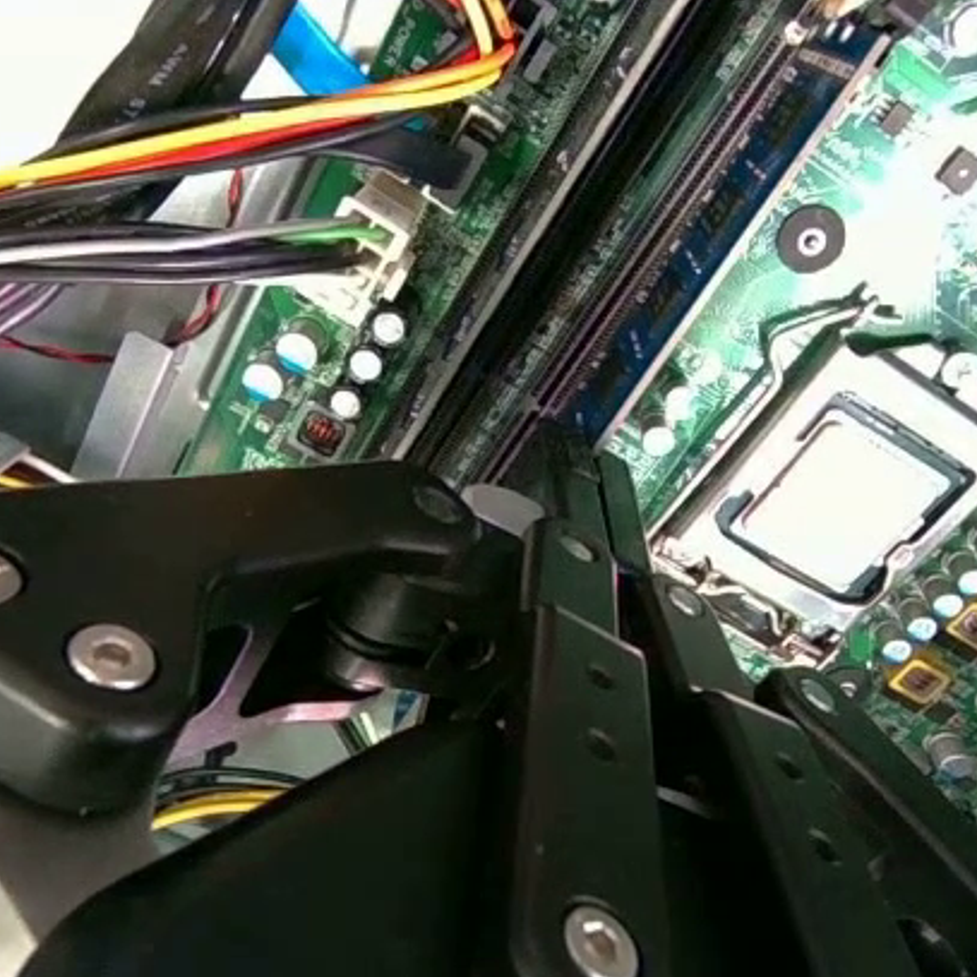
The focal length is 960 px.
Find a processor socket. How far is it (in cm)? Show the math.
Pixel: (865, 464)
Edge pixels: (752, 596), (937, 376)
Size in the image = sqrt((937 - 752)**2 + (596 - 376)**2) = 287 px
Actual size ~ 5.7 cm
Distance from the camera = focal length * actual size / size in the image = 960 * 5.7 / 287 = 19.1 cm
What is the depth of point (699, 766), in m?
0.101
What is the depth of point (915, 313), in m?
0.174
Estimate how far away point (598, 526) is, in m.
0.143
